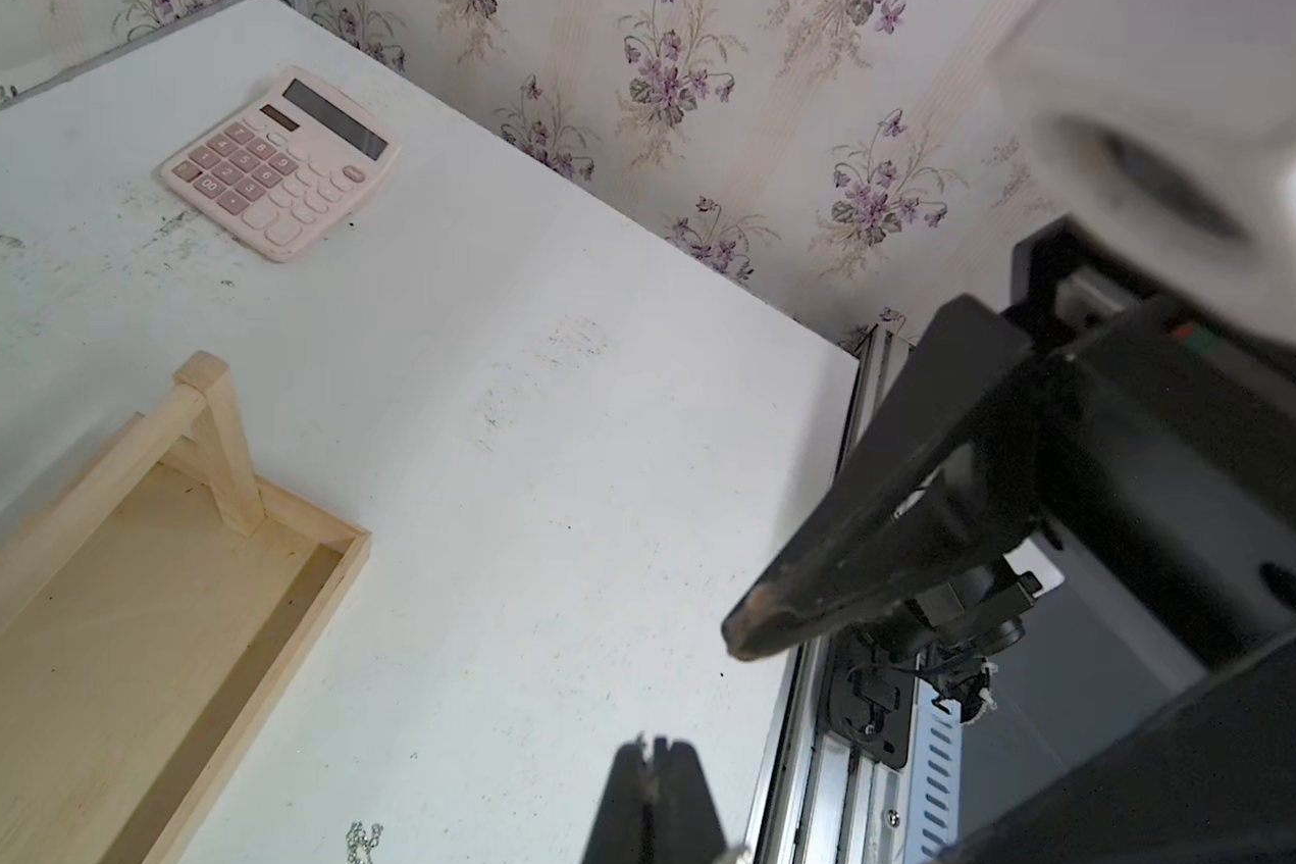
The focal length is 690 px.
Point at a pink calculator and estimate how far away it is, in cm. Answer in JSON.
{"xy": [294, 162], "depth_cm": 55.7}
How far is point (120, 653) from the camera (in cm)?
36.4
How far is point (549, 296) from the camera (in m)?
0.61
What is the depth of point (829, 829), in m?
0.45
